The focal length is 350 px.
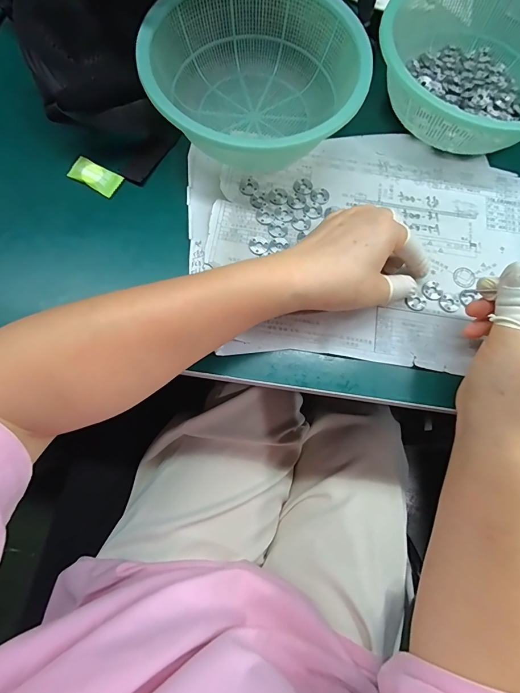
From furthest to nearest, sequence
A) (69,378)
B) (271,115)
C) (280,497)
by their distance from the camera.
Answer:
(280,497)
(271,115)
(69,378)

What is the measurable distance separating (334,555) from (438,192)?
1.345ft

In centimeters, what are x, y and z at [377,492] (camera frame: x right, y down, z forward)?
(14.7, 18.2, 43.4)

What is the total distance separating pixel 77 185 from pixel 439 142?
0.342m

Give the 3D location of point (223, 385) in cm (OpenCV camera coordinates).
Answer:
(-5.2, 5.5, 49.2)

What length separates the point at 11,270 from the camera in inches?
12.00

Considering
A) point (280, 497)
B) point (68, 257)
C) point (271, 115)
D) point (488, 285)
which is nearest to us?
point (488, 285)

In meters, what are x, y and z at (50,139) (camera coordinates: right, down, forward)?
(-0.200, -0.198, 0.332)

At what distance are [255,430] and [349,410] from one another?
0.161 meters

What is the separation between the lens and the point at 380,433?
0.476m

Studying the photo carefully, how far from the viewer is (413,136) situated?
34.2cm

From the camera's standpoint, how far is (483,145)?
327mm

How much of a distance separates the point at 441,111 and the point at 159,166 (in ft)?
0.879

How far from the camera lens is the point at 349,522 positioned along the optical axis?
423mm

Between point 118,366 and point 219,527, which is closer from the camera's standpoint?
point 118,366

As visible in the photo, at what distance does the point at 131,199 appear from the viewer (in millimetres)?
313

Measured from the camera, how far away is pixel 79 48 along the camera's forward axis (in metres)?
0.287

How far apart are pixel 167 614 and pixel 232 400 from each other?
23.0 cm

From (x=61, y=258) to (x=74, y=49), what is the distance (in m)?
0.169

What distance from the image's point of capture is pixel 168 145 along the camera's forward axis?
1.072ft

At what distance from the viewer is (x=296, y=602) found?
371 mm

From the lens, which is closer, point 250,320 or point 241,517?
point 250,320
